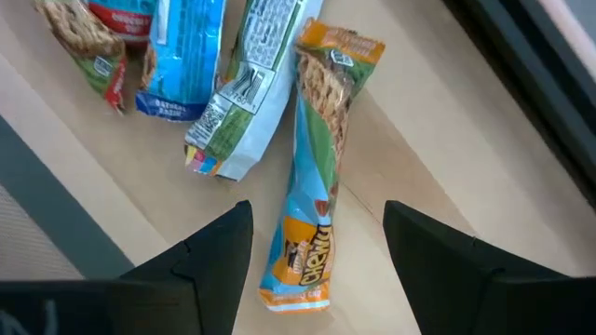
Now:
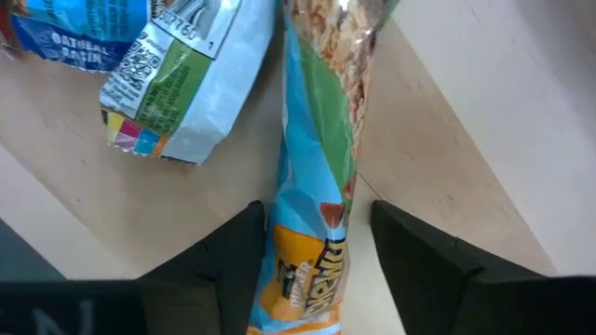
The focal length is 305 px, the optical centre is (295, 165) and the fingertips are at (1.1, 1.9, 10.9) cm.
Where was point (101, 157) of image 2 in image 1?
[174, 178]
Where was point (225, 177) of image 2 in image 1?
[254, 191]
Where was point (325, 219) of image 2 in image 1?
[317, 211]
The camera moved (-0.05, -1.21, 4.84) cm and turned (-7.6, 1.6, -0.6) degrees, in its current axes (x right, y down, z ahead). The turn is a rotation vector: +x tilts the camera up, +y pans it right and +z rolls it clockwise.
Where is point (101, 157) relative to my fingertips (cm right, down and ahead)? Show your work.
In image 1: (174, 178)
Lens distortion: small
Corrected for the turn = (174, 178) rotated by (7.6, -1.6, 0.6) degrees = (164, 136)
Shift in x = 164 − 101 = 63 px
Pixels from centre = 164 − 295 = -131 px
Depth = (focal length × move right − pixels from centre × move ahead) ÷ shift = (305 × (-0.05) − (-131) × 4.84) ÷ 63 = (-15.25 − (-634.04)) ÷ 63 = 618.79 ÷ 63 = 9.8 cm
Right of the camera = (x − centre x) × depth ÷ focal length = (101 − 295) × 9.8 ÷ 305 = -6.2 cm
Down from the camera = (y − centre y) × depth ÷ focal length = (157 − 165) × 9.8 ÷ 305 = -0.3 cm
From the fingertips = (right, down, depth) − fingertips = (-6.2, -0.3, 9.8) − (1.1, 1.9, 10.9) = (-7.3, -2.2, -1.1) cm
Would the fingertips close on that exact spot? no
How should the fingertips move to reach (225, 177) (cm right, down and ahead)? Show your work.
In image 1: (254, 191)
Lens distortion: small
Corrected for the turn = (254, 191) rotated by (7.6, -1.6, 0.6) degrees = (245, 150)
Shift in y = 150 − 177 = -27 px
Pixels from centre = 150 − 165 = -15 px
Depth = (focal length × move down − pixels from centre × move ahead) ÷ shift = (305 × (-1.21) − (-15) × 4.84) ÷ (-27) = (-369.05 − (-72.6)) ÷ (-27) = -296.45 ÷ (-27) = 11.0 cm
Right of the camera = (x − centre x) × depth ÷ focal length = (225 − 295) × 11.0 ÷ 305 = -2.5 cm
Down from the camera = (y − centre y) × depth ÷ focal length = (177 − 165) × 11.0 ÷ 305 = 0.4 cm
From the fingertips = (right, down, depth) − fingertips = (-2.5, 0.4, 11.0) − (1.1, 1.9, 10.9) = (-3.6, -1.5, 0.1) cm
Would the fingertips close on that exact spot? maybe
